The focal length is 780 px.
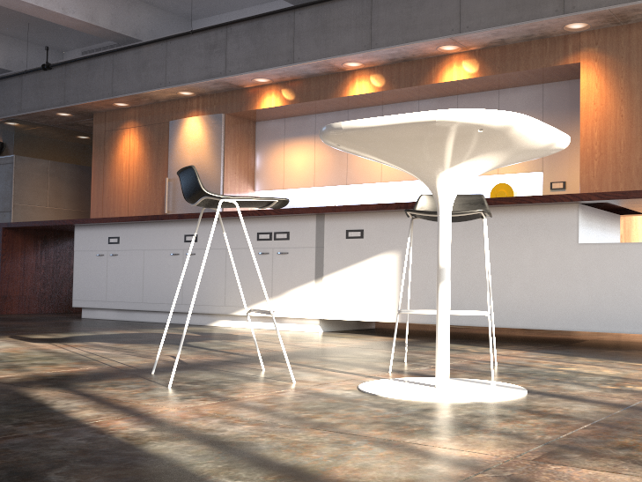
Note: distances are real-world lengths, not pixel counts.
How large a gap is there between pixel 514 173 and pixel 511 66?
1.11 metres

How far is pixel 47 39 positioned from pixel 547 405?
37.1 ft

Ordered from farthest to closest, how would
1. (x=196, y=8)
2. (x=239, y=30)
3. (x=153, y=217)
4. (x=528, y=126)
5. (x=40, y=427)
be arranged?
(x=196, y=8)
(x=239, y=30)
(x=153, y=217)
(x=528, y=126)
(x=40, y=427)

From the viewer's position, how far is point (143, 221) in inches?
283

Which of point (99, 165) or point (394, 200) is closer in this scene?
point (394, 200)

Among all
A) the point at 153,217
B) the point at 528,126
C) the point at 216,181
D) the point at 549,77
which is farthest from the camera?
the point at 216,181

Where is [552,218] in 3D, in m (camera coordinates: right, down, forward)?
(1.49, -0.15, 4.92)

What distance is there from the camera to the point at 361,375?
326 centimetres

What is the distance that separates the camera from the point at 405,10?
25.0ft

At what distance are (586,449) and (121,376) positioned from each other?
6.48 feet

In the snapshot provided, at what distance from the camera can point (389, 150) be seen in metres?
2.75

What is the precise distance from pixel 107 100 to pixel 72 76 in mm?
787

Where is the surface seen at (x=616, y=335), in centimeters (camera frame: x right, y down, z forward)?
(237, 76, 611)

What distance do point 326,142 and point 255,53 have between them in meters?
6.19

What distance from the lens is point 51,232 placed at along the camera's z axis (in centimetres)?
894

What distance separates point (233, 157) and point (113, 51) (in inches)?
82.3

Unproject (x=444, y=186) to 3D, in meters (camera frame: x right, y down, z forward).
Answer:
(0.45, -0.20, 2.84)

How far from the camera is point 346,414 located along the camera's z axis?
2.30 meters

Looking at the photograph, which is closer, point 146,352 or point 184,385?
point 184,385

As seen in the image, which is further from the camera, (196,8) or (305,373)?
(196,8)

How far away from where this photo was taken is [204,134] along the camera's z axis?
9.83 meters

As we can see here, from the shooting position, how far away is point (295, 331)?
6.11m

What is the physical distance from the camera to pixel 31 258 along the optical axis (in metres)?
8.73
